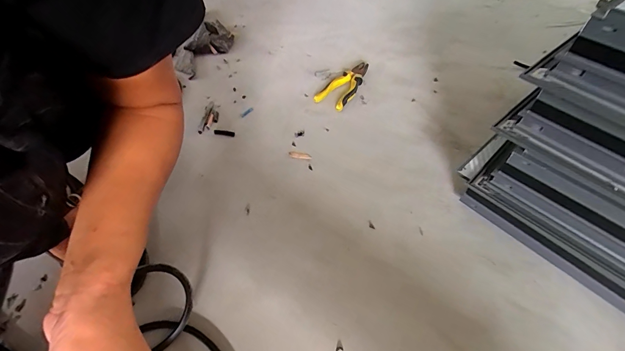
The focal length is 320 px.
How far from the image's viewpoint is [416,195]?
1.840 ft

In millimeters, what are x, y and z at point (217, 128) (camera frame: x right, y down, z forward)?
(-191, -94, 651)

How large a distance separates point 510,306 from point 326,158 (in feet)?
1.181

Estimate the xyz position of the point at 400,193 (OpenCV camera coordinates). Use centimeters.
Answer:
(15.2, 3.2, 56.3)

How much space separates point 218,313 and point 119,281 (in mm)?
220

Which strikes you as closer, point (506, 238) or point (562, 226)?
point (562, 226)

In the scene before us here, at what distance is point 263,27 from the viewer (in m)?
0.964

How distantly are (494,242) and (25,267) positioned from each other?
671mm

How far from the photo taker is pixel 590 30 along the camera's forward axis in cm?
32.2

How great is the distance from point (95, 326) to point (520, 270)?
1.683ft

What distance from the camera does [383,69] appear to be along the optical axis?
0.800 meters

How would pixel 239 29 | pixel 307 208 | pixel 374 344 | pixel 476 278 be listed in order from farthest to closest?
pixel 239 29, pixel 307 208, pixel 476 278, pixel 374 344

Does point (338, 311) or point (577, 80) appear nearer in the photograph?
point (577, 80)

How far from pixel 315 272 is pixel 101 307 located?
11.54 inches

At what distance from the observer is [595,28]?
1.049 ft

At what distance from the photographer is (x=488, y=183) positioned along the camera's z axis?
461mm

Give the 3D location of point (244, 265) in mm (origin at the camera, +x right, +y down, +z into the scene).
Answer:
(-97, 129, 467)

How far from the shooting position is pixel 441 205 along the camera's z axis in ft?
1.789

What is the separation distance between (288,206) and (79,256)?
0.332 metres

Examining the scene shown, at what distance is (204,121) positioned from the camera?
0.658 meters

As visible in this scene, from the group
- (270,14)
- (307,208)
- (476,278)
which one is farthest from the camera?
(270,14)

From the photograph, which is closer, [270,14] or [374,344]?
[374,344]

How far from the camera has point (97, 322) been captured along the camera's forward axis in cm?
20.8
